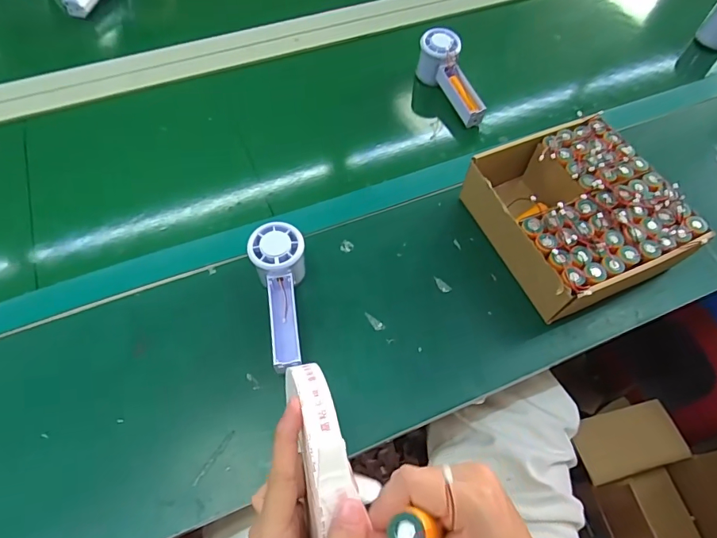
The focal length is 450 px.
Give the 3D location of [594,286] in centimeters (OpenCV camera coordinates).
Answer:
(22.7, 1.6, 43.2)

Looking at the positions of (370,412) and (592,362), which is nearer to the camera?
(370,412)

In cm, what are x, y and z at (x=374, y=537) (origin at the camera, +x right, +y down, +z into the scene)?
(0.9, 14.2, 23.8)

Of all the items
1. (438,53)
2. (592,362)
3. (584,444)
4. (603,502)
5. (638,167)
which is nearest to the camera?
(638,167)

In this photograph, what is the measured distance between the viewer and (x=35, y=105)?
2.194 ft

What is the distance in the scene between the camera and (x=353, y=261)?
0.528m

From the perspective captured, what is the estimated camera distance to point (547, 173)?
1.762 ft

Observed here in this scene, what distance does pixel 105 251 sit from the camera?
0.525 m

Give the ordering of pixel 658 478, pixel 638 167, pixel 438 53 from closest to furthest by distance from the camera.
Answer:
1. pixel 638 167
2. pixel 438 53
3. pixel 658 478

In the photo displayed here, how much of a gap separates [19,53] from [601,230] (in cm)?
124.8

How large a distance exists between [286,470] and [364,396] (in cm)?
22.1

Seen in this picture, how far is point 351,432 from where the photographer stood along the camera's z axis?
463 mm

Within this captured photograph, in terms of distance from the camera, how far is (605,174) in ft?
1.659

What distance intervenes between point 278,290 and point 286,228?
0.215ft

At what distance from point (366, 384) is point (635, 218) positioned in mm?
336

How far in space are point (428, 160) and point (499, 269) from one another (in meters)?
0.187

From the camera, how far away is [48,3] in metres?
0.982

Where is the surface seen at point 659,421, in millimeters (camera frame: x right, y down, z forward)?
(592, 300, 882)

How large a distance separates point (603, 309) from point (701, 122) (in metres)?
0.371

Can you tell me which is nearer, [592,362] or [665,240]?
[665,240]

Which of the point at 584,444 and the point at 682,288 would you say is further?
the point at 584,444

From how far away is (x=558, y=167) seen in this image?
518mm

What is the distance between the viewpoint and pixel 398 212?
0.555m
